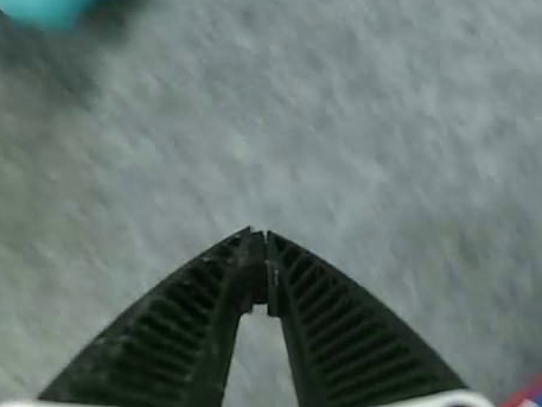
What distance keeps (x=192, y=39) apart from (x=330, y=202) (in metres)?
0.091

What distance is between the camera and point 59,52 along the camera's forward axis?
0.219m

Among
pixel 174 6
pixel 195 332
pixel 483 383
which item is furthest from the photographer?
pixel 483 383

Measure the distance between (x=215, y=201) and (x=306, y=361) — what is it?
0.145 meters

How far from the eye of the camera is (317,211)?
240 mm

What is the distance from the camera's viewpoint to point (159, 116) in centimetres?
22.7

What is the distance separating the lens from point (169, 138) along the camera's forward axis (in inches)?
9.00

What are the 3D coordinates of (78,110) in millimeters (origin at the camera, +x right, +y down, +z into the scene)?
(-78, -38, 224)

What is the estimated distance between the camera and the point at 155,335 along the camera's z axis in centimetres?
9.9

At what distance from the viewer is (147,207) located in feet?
0.766

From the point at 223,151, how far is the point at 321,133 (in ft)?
0.143

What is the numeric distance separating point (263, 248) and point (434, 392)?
0.057 m

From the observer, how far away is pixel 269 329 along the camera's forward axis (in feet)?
0.812

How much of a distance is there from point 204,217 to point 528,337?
168 millimetres

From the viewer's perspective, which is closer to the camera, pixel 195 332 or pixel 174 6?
pixel 195 332

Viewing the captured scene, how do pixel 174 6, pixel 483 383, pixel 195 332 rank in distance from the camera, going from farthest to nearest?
1. pixel 483 383
2. pixel 174 6
3. pixel 195 332

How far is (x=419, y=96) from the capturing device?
23.6cm

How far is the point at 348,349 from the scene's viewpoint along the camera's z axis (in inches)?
3.80

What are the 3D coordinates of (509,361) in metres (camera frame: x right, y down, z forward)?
(0.117, 0.077, 0.263)

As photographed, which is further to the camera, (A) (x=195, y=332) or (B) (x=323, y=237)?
(B) (x=323, y=237)

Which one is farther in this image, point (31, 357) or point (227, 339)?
point (31, 357)

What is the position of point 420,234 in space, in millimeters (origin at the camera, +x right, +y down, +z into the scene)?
(69, 14, 246)
